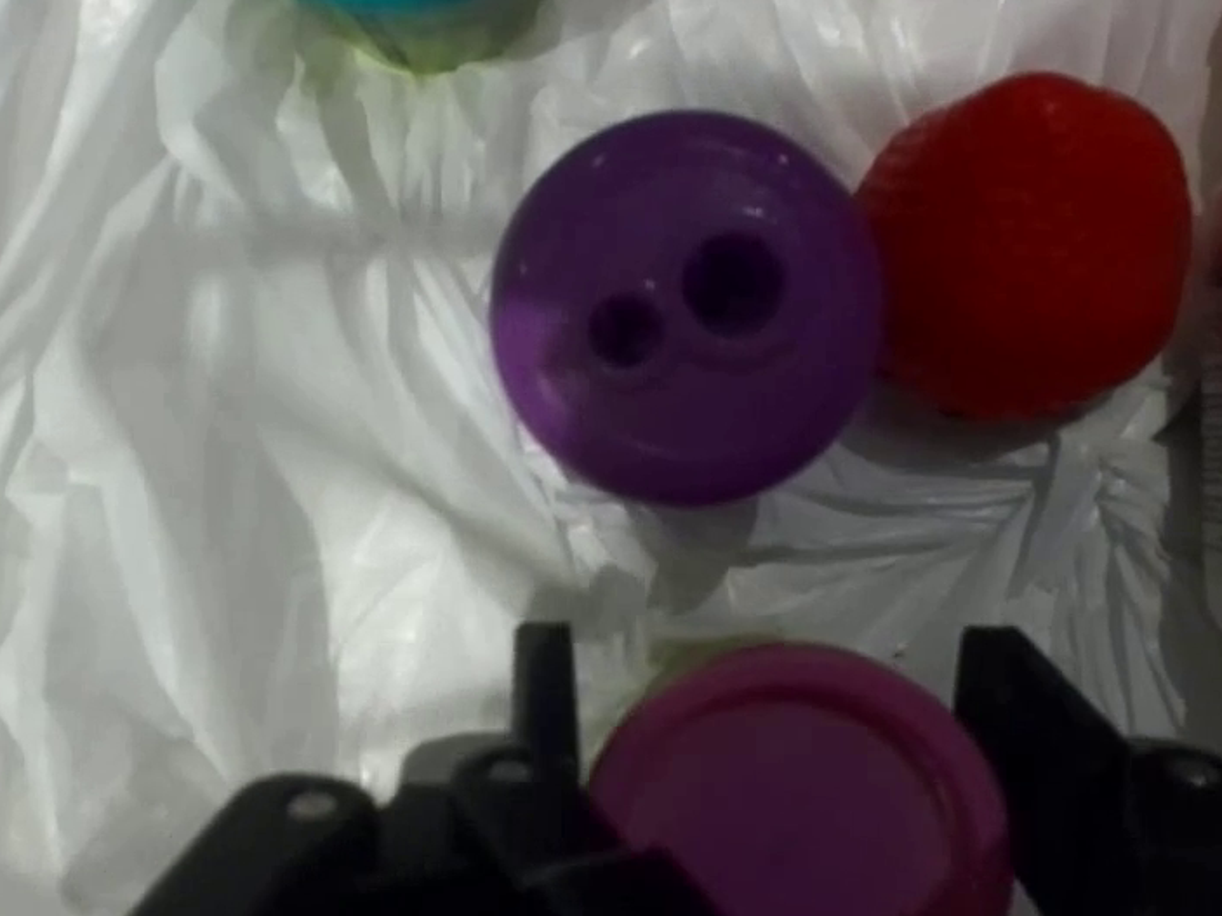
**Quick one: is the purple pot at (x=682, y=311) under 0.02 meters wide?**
no

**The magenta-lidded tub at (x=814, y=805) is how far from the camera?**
approximately 0.143 meters

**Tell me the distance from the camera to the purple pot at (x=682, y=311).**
approximately 0.141 meters

